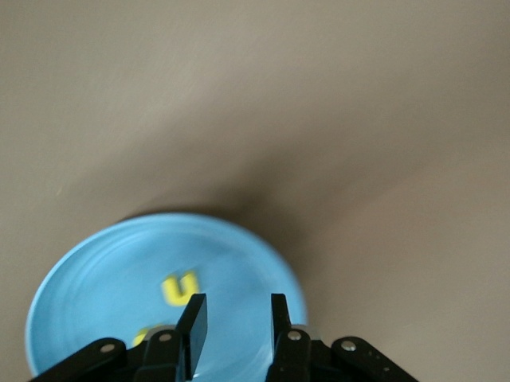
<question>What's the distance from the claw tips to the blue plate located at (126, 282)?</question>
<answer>roughly 10.6 cm</answer>
